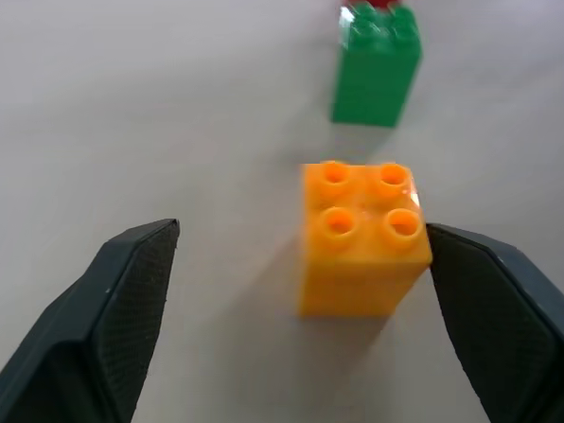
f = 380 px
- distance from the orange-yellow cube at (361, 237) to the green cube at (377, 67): 9.5 centimeters
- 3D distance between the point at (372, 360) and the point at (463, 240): 5.6 centimeters
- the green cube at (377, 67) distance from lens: 16.1 centimeters
